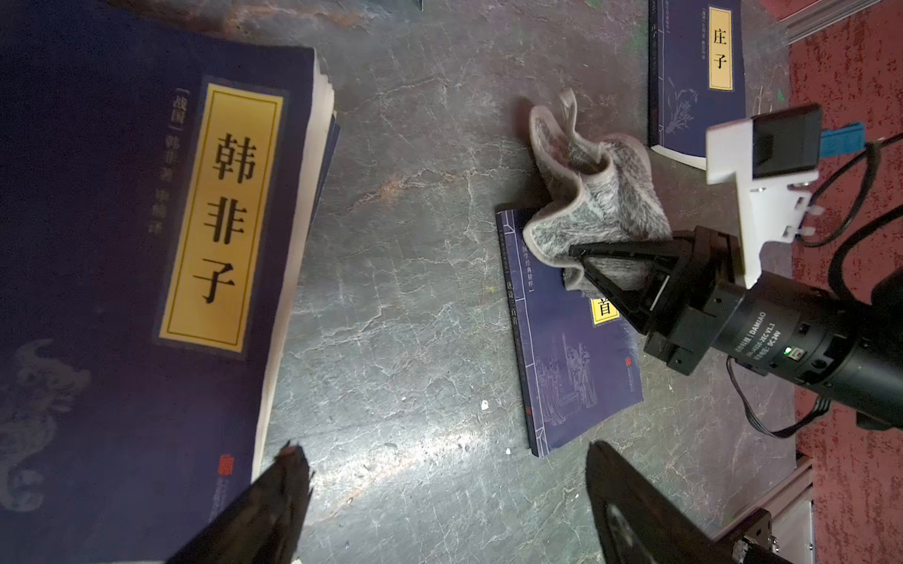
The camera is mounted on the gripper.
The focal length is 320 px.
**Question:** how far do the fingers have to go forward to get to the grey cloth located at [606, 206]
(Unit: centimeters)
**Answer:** Something like 16 cm.

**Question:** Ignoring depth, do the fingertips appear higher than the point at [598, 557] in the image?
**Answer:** Yes.

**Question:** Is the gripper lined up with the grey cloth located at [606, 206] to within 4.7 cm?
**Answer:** No.

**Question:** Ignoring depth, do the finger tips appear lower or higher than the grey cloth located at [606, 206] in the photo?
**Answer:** In the photo, the finger tips appear lower than the grey cloth located at [606, 206].

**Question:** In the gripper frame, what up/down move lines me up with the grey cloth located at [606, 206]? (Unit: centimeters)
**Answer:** The gripper should go 3 cm up.

